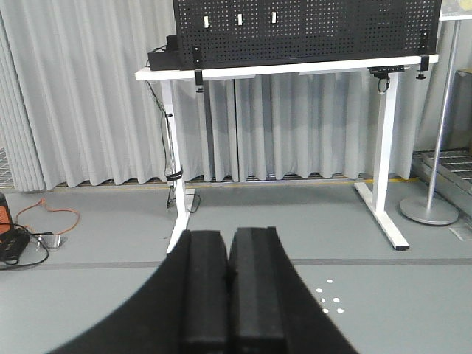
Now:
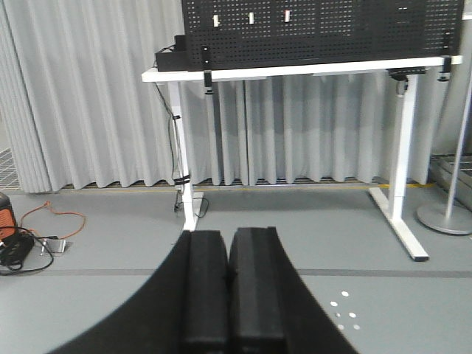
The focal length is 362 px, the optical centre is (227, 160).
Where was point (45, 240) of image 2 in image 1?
[40, 236]
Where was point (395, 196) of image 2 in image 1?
[378, 190]
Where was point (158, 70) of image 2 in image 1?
[151, 69]
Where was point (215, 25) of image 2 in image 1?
[206, 26]
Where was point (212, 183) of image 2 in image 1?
[203, 180]
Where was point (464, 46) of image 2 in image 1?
[441, 46]
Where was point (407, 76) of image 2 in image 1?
[389, 74]
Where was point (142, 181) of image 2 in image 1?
[135, 179]
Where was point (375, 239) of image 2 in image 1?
[359, 230]
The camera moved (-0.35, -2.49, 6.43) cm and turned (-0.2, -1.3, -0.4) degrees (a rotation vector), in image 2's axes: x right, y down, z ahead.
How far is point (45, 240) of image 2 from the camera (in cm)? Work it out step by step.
Match in image 1: (40, 236)
Lens distortion: small
Without the rotation = (40, 236) rotated by (0.2, 1.3, 0.4) degrees = (50, 233)
Shift in y = 233 - 240 = -7 px, too small to triangulate
Depth by eye ≈ 182.6 cm
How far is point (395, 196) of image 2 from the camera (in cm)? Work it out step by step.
Match in image 1: (378, 190)
Lens distortion: small
Without the rotation = (378, 190) rotated by (0.2, 1.3, 0.4) degrees = (387, 190)
Shift in x = 387 - 395 = -8 px, too small to triangulate
Depth by eye ≈ 177.9 cm
